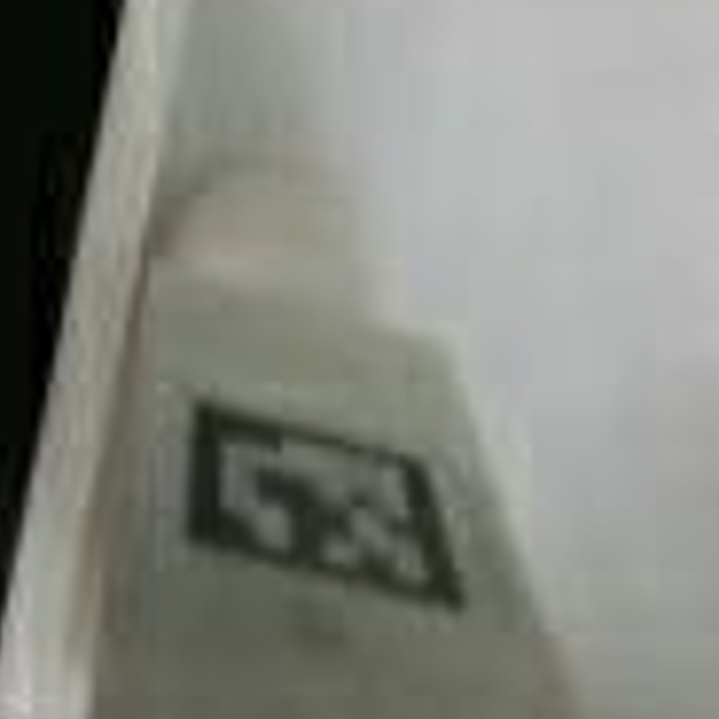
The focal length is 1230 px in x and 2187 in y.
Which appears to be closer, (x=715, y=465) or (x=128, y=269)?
(x=128, y=269)

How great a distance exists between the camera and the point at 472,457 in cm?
10.8

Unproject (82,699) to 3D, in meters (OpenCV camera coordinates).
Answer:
(-0.032, 0.022, 0.140)

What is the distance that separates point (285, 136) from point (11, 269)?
0.124 ft

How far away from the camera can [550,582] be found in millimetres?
176

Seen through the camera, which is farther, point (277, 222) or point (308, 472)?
point (277, 222)

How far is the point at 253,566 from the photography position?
0.271 ft

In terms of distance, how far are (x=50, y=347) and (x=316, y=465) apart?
7.6 cm

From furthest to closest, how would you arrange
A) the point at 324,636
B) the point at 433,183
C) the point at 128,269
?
the point at 433,183
the point at 128,269
the point at 324,636

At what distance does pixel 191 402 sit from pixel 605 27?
0.081m

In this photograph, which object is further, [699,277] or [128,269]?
[699,277]

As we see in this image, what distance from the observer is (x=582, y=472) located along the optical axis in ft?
0.568

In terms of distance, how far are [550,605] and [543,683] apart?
98mm

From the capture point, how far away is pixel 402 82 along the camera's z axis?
161 mm

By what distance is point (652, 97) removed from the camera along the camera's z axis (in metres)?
0.165

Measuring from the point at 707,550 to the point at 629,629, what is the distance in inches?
0.49

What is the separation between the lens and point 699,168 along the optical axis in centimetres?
16.7

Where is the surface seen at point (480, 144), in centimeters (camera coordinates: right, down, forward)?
(1.6, -1.6, 16.3)

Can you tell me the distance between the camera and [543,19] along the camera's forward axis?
16.2 centimetres

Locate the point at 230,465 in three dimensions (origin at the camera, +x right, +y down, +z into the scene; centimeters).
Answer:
(-1.0, 0.5, 9.4)

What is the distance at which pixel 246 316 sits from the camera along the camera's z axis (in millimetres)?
120

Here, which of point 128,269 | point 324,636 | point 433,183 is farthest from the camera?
point 433,183
